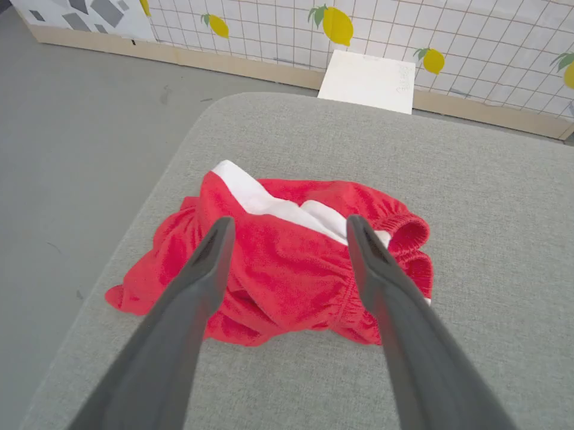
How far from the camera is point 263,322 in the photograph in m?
0.199

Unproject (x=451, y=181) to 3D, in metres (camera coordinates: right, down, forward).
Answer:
(0.169, -0.035, 0.302)

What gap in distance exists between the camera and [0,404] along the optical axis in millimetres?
551

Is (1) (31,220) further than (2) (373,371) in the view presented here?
Yes

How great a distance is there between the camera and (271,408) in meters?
0.208

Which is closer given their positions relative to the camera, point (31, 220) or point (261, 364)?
point (261, 364)

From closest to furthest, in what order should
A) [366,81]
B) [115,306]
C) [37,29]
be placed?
[115,306] → [366,81] → [37,29]

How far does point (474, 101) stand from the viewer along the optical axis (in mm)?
800

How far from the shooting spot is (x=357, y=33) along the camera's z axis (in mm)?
730

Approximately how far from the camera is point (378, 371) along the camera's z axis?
0.217 metres

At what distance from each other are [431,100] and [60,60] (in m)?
1.303

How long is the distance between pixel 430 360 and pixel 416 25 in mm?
828

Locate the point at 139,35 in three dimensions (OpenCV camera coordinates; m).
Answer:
(-0.483, -0.588, 0.904)

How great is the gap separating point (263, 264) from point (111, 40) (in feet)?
3.768

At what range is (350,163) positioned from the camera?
316 millimetres

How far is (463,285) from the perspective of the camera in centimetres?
24.5

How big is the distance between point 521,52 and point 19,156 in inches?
53.95
